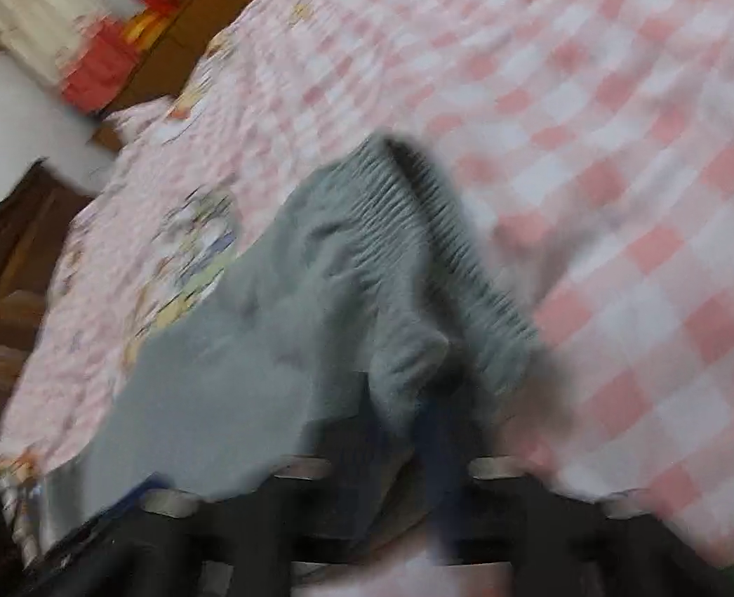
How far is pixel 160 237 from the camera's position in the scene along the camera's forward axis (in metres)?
0.520

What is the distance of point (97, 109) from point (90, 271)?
6.164ft

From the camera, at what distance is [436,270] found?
0.456 feet

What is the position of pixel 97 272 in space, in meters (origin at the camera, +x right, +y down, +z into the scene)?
(-0.559, -0.045, 0.770)

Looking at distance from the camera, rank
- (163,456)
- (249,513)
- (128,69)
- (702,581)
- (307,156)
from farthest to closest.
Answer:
(128,69) → (307,156) → (163,456) → (249,513) → (702,581)

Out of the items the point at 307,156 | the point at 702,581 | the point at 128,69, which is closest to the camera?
the point at 702,581

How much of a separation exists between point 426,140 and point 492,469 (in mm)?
141

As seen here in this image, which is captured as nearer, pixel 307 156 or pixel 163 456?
pixel 163 456

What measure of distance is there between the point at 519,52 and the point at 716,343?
0.166 meters

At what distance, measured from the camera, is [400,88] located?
0.718 feet

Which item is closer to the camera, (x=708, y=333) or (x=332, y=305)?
(x=708, y=333)

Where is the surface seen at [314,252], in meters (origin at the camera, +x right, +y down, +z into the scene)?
(-0.021, -0.018, 0.167)

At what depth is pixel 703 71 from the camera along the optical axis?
0.103 meters

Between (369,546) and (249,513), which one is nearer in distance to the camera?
(249,513)

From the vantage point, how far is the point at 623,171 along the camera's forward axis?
129 millimetres

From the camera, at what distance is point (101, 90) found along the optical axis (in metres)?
1.959

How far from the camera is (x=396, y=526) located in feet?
0.445

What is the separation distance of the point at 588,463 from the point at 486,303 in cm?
5.9

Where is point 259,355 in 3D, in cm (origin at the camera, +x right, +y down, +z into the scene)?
(-5.3, 2.8, 20.9)

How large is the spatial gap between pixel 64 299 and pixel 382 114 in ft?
3.195

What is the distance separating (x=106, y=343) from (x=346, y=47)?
0.554 meters

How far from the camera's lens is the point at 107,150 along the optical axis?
2.159 metres

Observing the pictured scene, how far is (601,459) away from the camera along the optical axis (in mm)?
108
